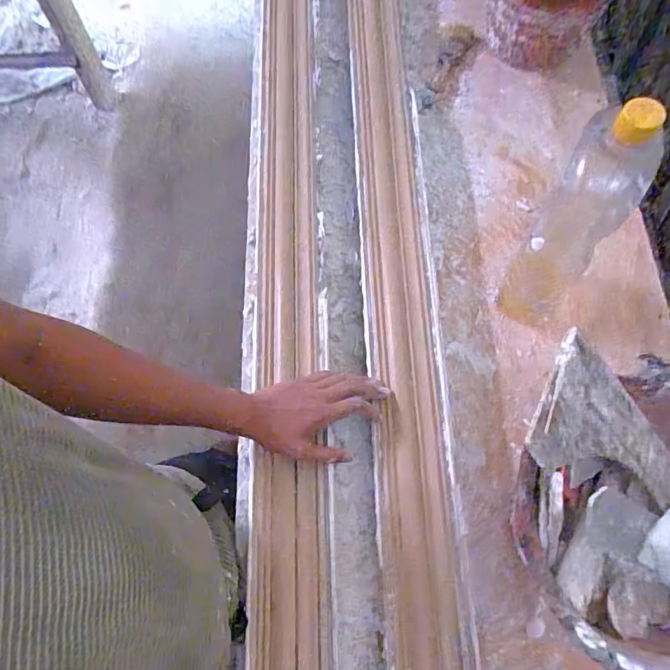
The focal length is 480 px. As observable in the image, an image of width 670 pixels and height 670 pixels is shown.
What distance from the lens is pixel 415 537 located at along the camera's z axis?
1.773 ft

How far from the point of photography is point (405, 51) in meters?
0.958

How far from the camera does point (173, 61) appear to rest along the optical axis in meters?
2.264

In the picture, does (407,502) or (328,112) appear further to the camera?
(328,112)

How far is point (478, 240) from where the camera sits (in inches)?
29.23

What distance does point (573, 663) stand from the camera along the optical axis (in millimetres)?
508

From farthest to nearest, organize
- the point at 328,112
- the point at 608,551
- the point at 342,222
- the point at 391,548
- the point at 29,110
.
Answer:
the point at 29,110, the point at 328,112, the point at 342,222, the point at 391,548, the point at 608,551

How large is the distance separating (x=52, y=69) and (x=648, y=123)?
7.037 feet

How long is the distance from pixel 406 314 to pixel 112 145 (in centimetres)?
188.0

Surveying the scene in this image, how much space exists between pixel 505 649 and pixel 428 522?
0.169 meters

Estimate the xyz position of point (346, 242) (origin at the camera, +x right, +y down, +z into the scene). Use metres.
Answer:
(0.018, -0.135, 0.747)

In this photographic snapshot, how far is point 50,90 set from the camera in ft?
6.469

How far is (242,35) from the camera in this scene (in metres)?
2.159

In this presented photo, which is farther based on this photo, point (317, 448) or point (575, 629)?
point (317, 448)

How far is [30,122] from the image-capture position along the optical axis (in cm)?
200.5

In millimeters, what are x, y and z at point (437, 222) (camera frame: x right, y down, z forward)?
(155, -165, 747)

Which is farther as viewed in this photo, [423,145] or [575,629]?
[423,145]

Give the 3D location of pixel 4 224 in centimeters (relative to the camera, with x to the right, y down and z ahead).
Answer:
(-132.9, -43.1, 197.4)

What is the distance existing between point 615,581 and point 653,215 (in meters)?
1.164

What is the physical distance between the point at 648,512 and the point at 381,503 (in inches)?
10.67

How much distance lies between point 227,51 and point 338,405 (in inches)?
87.68

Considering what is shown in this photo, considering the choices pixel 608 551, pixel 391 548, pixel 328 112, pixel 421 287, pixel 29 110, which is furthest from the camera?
pixel 29 110

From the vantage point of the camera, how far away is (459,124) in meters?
0.819
